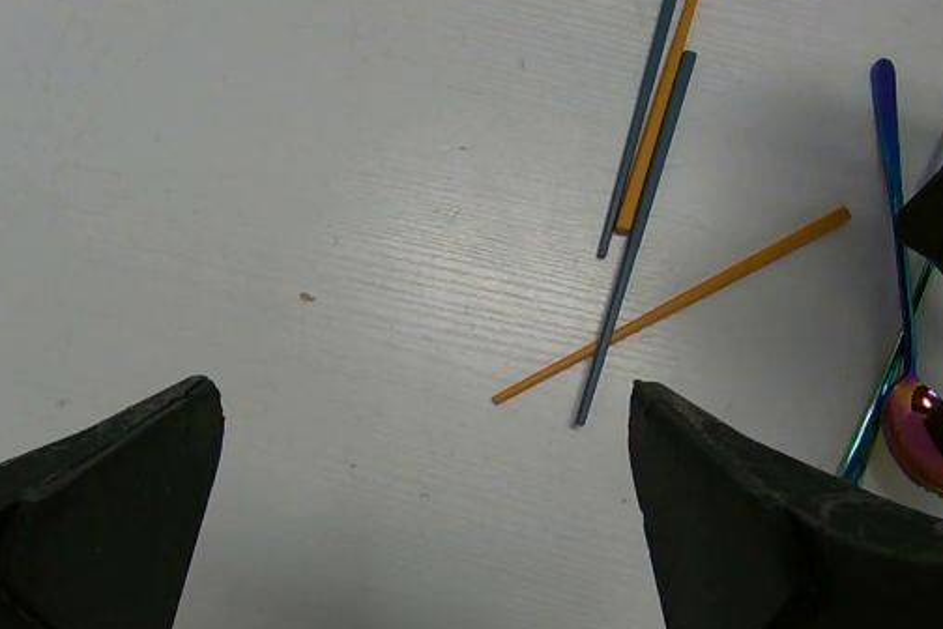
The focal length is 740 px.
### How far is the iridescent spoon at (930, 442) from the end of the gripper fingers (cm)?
26.0 centimetres

